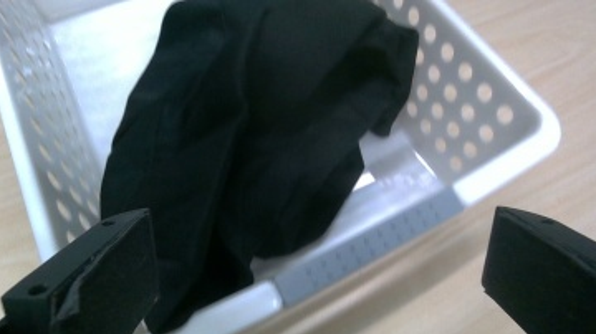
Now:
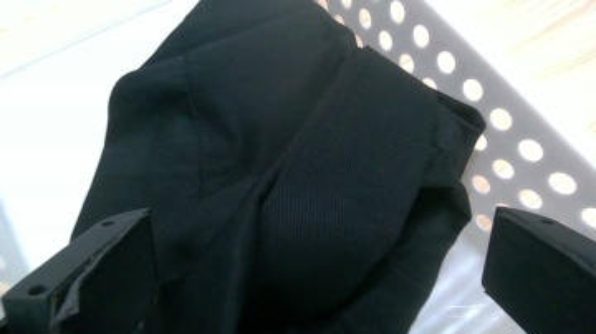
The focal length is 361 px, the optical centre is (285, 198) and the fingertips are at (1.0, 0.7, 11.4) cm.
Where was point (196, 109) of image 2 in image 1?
[225, 23]
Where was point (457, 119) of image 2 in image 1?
[399, 31]
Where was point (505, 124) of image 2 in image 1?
[431, 35]
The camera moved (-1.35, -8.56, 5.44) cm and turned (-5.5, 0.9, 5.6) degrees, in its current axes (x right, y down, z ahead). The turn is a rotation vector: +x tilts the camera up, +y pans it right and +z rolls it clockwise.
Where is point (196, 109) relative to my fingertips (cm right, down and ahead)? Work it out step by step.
Same point in image 1: (225, 23)
Lens distortion: small
Without the rotation = (225, 23) rotated by (5.5, -0.9, -5.6) degrees = (196, -15)
Disparity in y = -15 - 109 = -124 px
Pixels from centre = -15 - 198 = -213 px
Depth = (focal length * move down - pixels from centre * move ahead) / disparity = (361 * (-8.56) - (-213) * 5.44) / (-124) = (-3090.16 - (-1158.72)) / (-124) = -1931.44 / (-124) = 15.6 cm
Right of the camera = (x - centre x) * depth / focal length = (196 - 285) * 15.6 / 361 = -3.8 cm
Down from the camera = (y - centre y) * depth / focal length = (109 - 198) * 15.6 / 361 = -3.8 cm
From the fingertips = (right, down, depth) - fingertips = (-3.8, -3.8, 15.6) - (1.0, 0.7, 11.4) = (-4.8, -4.5, 4.2) cm
Would closing now pinch that exact spot? no
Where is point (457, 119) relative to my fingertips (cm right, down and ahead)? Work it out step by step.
Same point in image 1: (399, 31)
Lens distortion: small
Without the rotation = (399, 31) rotated by (5.5, -0.9, -5.6) degrees = (379, -23)
Disparity in y = -23 - 119 = -142 px
Pixels from centre = -23 - 198 = -221 px
Depth = (focal length * move down - pixels from centre * move ahead) / disparity = (361 * (-8.56) - (-221) * 5.44) / (-142) = (-3090.16 - (-1202.24)) / (-142) = -1887.92 / (-142) = 13.3 cm
Right of the camera = (x - centre x) * depth / focal length = (457 - 285) * 13.3 / 361 = 6.3 cm
Down from the camera = (y - centre y) * depth / focal length = (119 - 198) * 13.3 / 361 = -2.9 cm
From the fingertips = (right, down, depth) - fingertips = (6.3, -2.9, 13.3) - (1.0, 0.7, 11.4) = (5.3, -3.6, 1.9) cm
Would closing now pinch that exact spot? no
